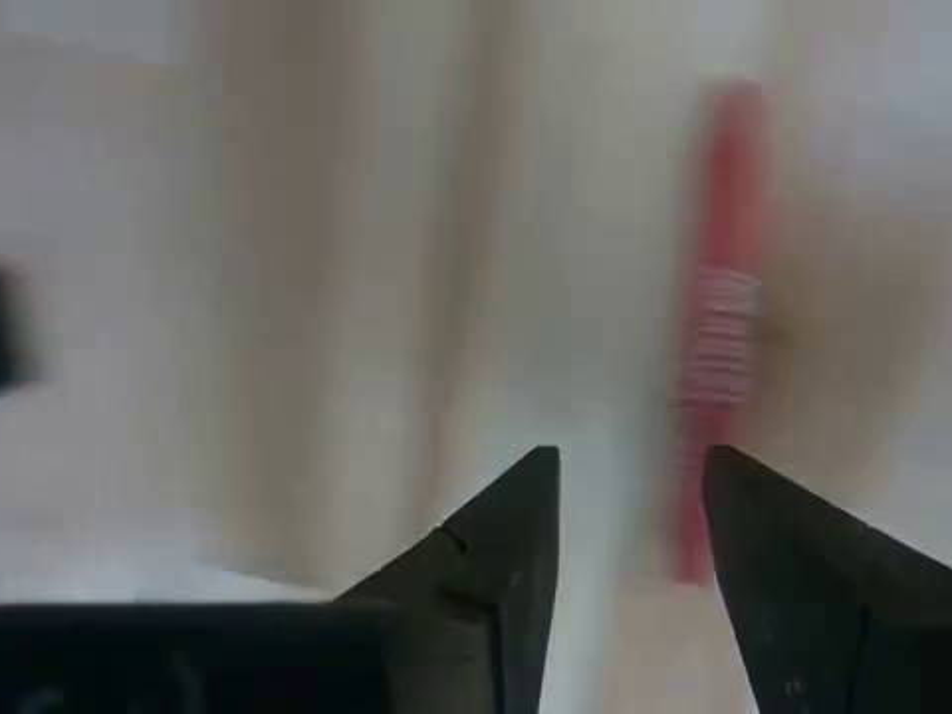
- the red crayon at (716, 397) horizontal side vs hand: right
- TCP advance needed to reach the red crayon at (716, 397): 10 mm
